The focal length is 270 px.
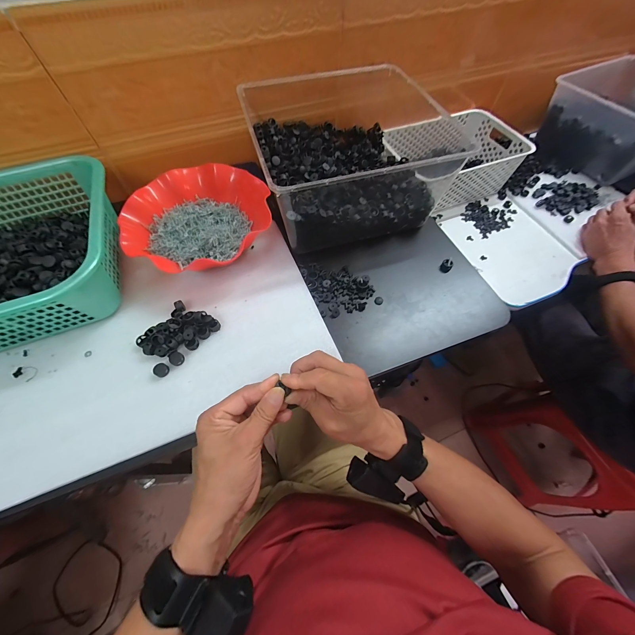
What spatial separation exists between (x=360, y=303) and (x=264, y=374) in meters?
0.179

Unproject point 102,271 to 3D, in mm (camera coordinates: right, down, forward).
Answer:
(-292, -62, 363)

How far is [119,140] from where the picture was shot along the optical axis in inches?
18.90

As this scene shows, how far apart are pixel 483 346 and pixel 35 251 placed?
1.527m

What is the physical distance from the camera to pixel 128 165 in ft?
1.685

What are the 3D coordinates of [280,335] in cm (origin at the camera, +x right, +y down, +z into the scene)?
(-5.2, 2.6, 37.8)

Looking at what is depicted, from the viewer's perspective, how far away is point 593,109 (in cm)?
68.1

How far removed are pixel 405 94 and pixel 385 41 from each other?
136 millimetres

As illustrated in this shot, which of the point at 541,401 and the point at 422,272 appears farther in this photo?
the point at 541,401

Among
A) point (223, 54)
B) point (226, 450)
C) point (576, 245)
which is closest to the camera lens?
point (226, 450)

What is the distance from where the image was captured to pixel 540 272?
1.914 ft

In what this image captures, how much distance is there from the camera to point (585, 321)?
73.2 centimetres

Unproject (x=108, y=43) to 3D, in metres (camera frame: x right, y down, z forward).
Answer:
(-0.301, -0.396, 0.386)

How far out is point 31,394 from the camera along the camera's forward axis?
0.345 metres

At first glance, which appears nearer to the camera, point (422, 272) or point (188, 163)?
point (422, 272)

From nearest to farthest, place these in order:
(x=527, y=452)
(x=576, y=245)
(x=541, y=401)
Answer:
(x=576, y=245), (x=541, y=401), (x=527, y=452)

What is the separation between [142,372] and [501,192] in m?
0.909

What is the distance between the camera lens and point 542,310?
698mm

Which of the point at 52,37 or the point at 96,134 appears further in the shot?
the point at 96,134

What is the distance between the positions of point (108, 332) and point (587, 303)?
1.070 metres

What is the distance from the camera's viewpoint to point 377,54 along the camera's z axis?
1.694ft

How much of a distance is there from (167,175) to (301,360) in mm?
418

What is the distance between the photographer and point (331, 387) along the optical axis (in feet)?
0.862
